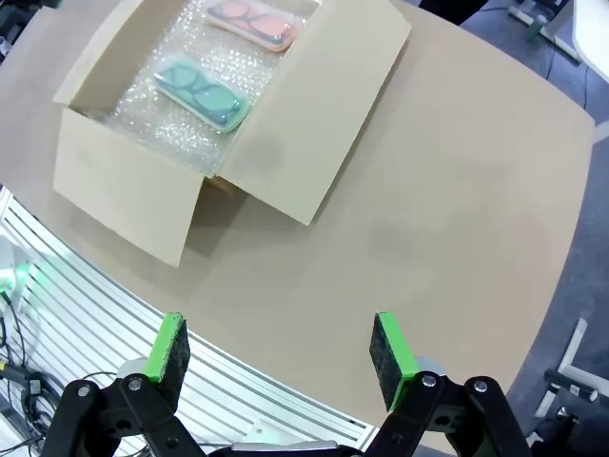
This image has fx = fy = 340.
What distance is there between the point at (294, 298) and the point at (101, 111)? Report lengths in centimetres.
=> Around 38.5 cm.
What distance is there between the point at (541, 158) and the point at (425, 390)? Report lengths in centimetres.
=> Around 48.6 cm.
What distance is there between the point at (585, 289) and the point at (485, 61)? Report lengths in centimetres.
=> Around 140.6 cm.
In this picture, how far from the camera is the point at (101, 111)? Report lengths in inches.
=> 16.6 in, roughly.
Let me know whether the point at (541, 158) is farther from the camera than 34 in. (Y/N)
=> N.
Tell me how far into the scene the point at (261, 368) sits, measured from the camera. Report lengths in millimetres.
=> That's 418 mm.
